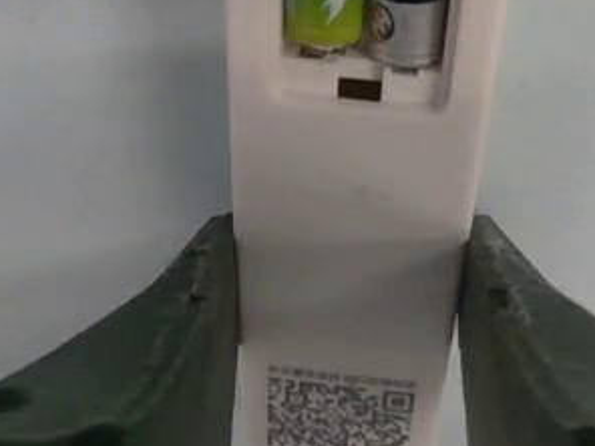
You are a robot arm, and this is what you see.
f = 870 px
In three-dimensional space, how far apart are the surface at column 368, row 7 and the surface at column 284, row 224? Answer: 4 centimetres
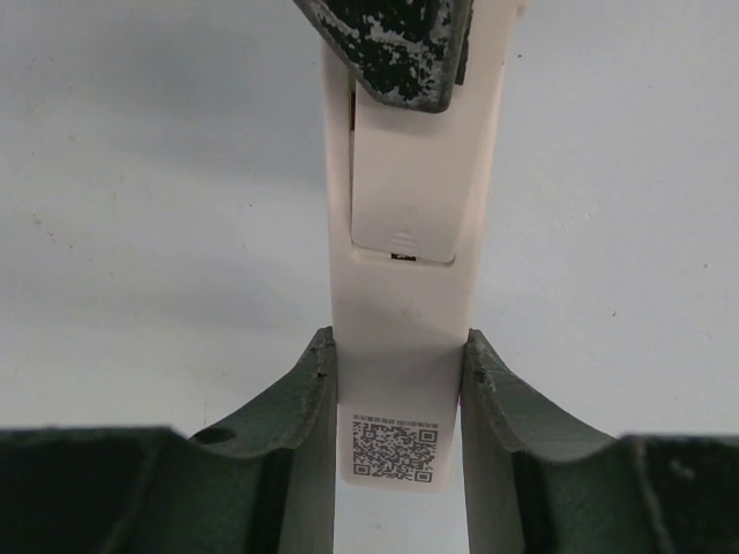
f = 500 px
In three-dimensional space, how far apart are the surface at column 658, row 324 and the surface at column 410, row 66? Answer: 20 centimetres
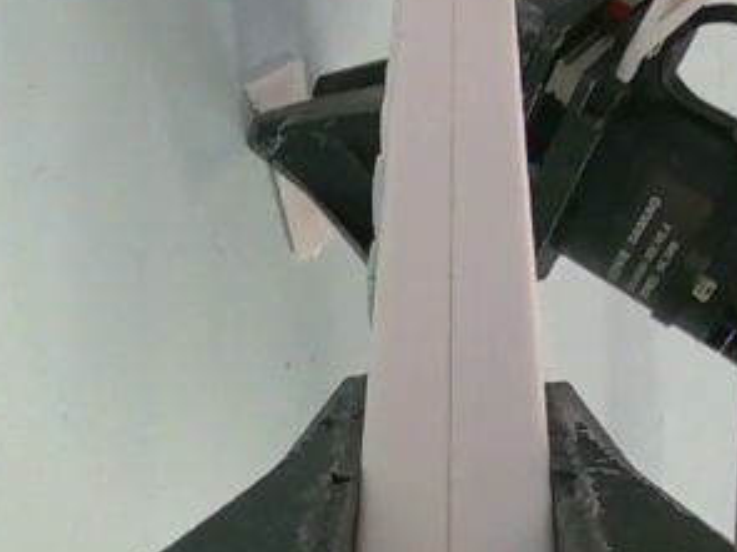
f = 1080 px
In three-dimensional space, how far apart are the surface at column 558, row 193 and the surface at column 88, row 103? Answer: 13 centimetres
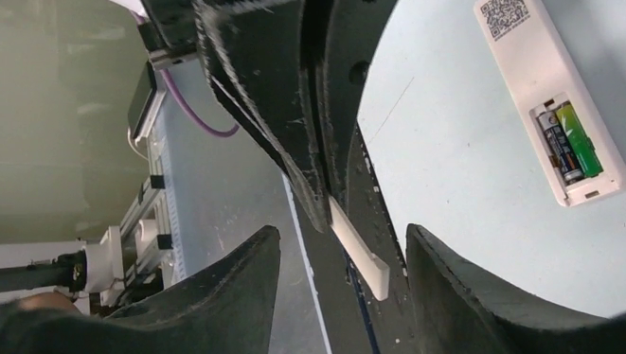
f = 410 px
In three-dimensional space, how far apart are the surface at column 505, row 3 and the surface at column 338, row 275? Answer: 27 centimetres
